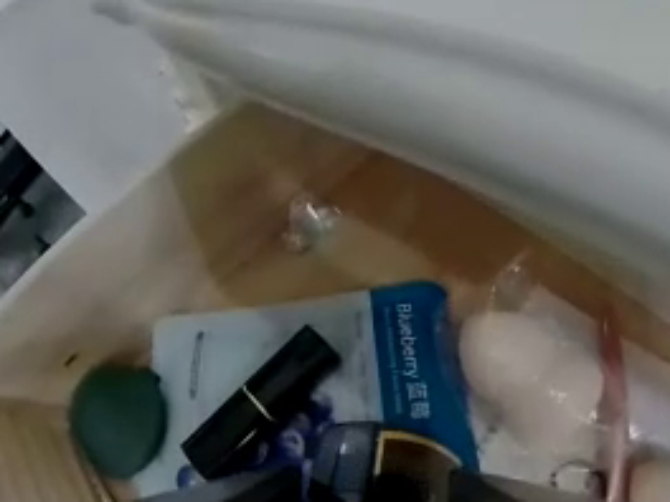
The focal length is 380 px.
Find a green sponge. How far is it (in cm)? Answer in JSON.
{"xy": [118, 414], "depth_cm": 15.2}
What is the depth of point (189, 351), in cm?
17.0
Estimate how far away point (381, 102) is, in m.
0.072
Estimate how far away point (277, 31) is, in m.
0.077
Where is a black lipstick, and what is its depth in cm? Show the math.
Pixel: (257, 396)
Edges: (241, 385), (284, 428)
Span in the image = sqrt((284 - 241)^2 + (428 - 385)^2) = 61 px
Physical span ≈ 2.4 cm
Distance from the camera = focal length * physical span / span in the image = 380 * 2.4 / 61 = 15.0 cm
